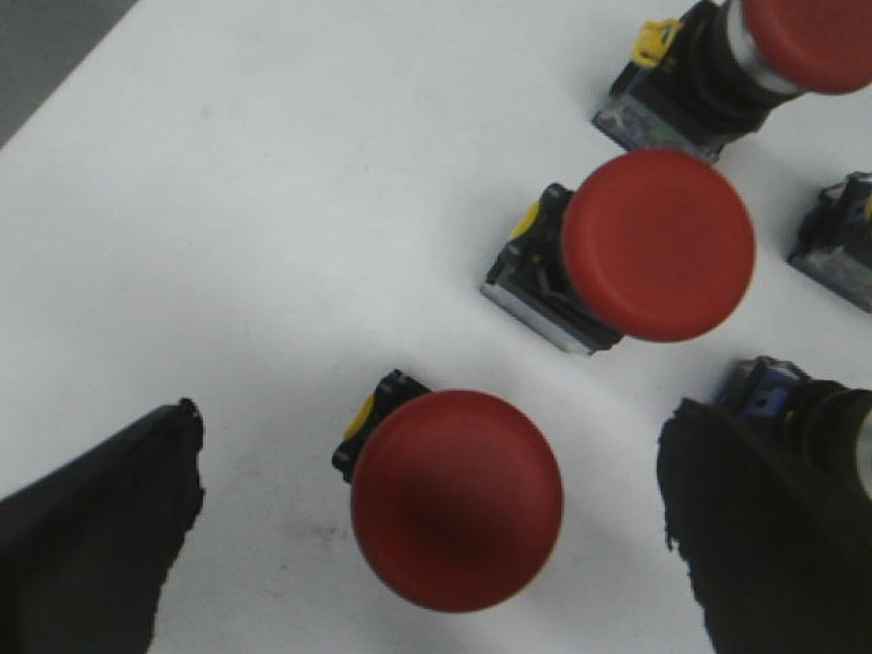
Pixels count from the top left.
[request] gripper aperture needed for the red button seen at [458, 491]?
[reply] 38 mm.
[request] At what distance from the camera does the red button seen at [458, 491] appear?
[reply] 119 mm.
